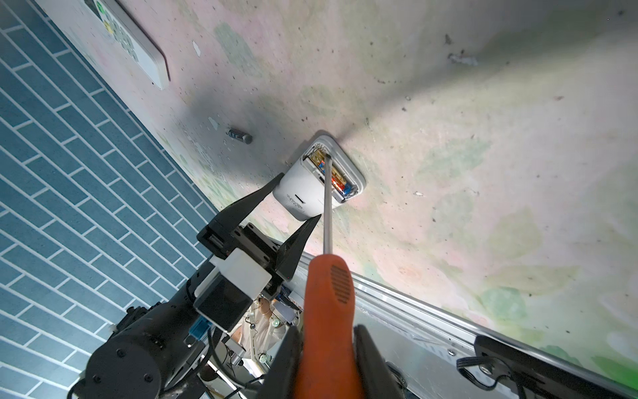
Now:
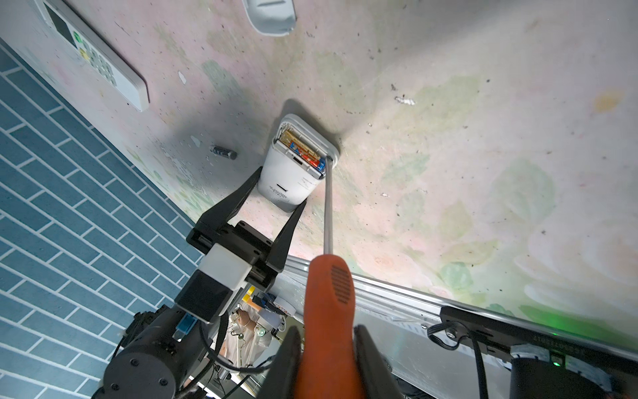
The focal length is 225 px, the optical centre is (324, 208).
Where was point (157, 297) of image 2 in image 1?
[178, 278]
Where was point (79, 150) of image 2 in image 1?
[116, 131]
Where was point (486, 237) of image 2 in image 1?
[560, 262]
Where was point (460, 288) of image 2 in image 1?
[506, 319]
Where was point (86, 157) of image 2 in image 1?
[121, 138]
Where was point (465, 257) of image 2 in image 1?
[521, 283]
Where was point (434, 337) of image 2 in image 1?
[465, 371]
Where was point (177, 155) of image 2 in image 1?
[198, 138]
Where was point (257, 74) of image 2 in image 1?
[271, 37]
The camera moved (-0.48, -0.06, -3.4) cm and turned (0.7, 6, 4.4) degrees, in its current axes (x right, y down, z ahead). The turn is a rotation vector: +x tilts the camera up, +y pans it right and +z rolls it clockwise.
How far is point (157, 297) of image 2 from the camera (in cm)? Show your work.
Same point in image 1: (178, 278)
Lens distortion: small
With the camera's turn undone = (178, 278) rotated by (-0.7, -6, -4.4) degrees = (148, 299)
Parallax in x = 148 − 157 = -9 px, too small to triangulate
Depth ≈ 73.9 cm
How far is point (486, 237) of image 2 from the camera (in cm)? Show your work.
Same point in image 1: (560, 262)
Lens distortion: small
With the camera's turn undone = (560, 262) rotated by (-0.7, -6, -4.4) degrees = (519, 244)
Parallax in x = 519 − 486 = 33 px
Pixels from centre = 519 − 324 = 195 px
Depth = (focal length × move right − pixels from centre × move ahead) / parallax = (225 × (-0.48) − 195 × (-3.4)) / 33 = (-108 − (-663)) / 33 = 555 / 33 = 16.8 cm
